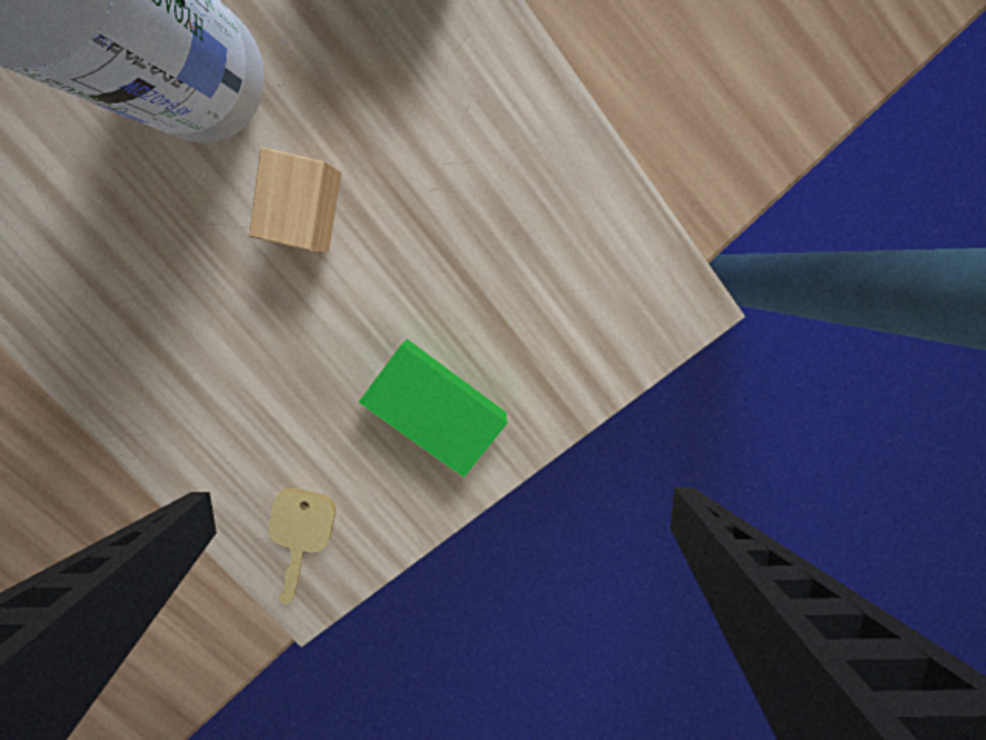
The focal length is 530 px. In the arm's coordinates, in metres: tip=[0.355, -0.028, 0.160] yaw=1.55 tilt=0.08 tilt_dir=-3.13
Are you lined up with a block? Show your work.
Block: pixel (435, 407)
Going straight down, the gripper lands at: (460, 412)
Gap right in the image ~ -0.010 m
Gap up in the image ~ 0.002 m
Image right, in the arm's axes = (cos(yaw), sin(yaw)) = (cos(1.55), sin(1.55)) = (0.021, 1.000)
Image up, in the arm's axes = (-sin(yaw), cos(yaw)) = (-1.000, 0.021)
Move = gap right * image right + gap up * image up = -0.010 * (0.021, 1.000) + 0.002 * (-1.000, 0.021) = (-0.002, -0.010) m
Goal = tip + move = (0.355, -0.028) + (-0.002, -0.010) = (0.353, -0.038) m
Distance to move = sqrt((-0.002)**2 + (-0.010)**2) = 0.010 m
Lined up (within 0.02 m)? 0.010 < 0.02, so yes
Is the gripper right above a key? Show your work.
Key: pixel (299, 529)
Going straight down, the gripper lands at: (460, 412)
Gap right in the image ~ -0.069 m
Gap up in the image ~ -0.053 m
Image right, in the arm's axes = (cos(yaw), sin(yaw)) = (cos(1.55), sin(1.55)) = (0.021, 1.000)
Image up, in the arm's axes = (-sin(yaw), cos(yaw)) = (-1.000, 0.021)
Move = gap right * image right + gap up * image up = -0.069 * (0.021, 1.000) + (-0.053) * (-1.000, 0.021) = (0.052, -0.070) m
Goal = tip + move = (0.355, -0.028) + (0.052, -0.070) = (0.407, -0.098) m
Distance to move = sqrt(0.052**2 + (-0.070)**2) = 0.087 m
Lined up (within 0.02 m)? 0.087 >= 0.02, so no
